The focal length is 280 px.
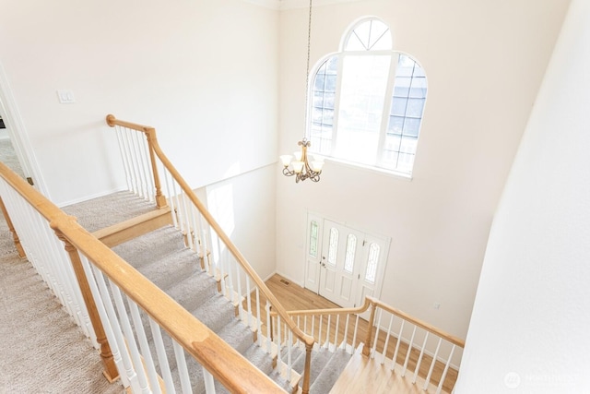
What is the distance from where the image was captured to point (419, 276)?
4.58 m

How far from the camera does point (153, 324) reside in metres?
0.83

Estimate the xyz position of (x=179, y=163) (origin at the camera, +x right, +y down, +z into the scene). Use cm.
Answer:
(-167, -48, 411)

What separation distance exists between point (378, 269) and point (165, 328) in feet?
15.7

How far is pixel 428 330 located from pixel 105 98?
4410mm

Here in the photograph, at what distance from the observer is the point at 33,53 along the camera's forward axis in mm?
2643

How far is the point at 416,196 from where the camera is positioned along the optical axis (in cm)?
431

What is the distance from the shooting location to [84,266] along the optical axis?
110cm

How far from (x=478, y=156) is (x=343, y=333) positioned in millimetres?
3578

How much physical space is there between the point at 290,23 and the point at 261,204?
329 centimetres

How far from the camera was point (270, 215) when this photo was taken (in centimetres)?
613

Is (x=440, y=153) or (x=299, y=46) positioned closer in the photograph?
(x=440, y=153)

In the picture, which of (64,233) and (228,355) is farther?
(64,233)

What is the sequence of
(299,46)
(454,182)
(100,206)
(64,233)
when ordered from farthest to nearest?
1. (299,46)
2. (454,182)
3. (100,206)
4. (64,233)

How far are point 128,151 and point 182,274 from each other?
1.60m

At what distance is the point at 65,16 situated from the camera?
2732mm

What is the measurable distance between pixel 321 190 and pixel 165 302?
15.2 feet

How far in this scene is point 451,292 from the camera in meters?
4.29

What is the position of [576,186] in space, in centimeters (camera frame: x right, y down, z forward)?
(70, -3, 71)

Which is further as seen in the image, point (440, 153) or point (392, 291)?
point (392, 291)

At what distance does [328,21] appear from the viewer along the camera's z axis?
4.37 m

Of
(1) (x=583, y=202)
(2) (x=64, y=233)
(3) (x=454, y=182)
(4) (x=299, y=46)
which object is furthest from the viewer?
(4) (x=299, y=46)

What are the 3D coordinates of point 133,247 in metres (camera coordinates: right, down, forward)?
(-1.58, 0.50, 2.78)
